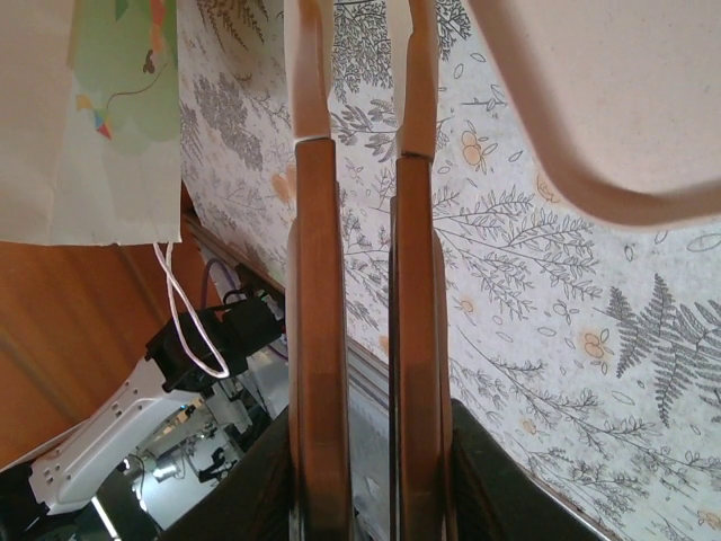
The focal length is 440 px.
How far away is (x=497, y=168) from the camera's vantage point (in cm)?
20.0

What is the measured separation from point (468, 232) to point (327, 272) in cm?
17.6

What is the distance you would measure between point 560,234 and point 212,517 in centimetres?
17.8

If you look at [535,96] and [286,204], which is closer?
[535,96]

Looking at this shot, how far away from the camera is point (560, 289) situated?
0.20 meters

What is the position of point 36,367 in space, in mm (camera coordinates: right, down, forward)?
(-530, 152, 706)

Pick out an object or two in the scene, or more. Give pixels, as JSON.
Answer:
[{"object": "bag", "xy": [68, 113]}]

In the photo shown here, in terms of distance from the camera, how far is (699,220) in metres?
0.13

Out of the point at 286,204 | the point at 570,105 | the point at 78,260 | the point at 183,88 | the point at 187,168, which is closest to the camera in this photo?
the point at 570,105

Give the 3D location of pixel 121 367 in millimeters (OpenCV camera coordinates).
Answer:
(-445, 172, 803)

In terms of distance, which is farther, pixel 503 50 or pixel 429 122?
pixel 503 50

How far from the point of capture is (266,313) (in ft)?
1.75

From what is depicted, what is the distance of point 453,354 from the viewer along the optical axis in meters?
0.31

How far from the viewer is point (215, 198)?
583mm

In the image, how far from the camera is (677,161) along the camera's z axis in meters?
0.14

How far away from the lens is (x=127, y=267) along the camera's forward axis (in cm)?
74.2

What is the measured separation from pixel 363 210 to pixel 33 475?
19.28 inches

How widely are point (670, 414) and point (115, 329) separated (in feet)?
2.67
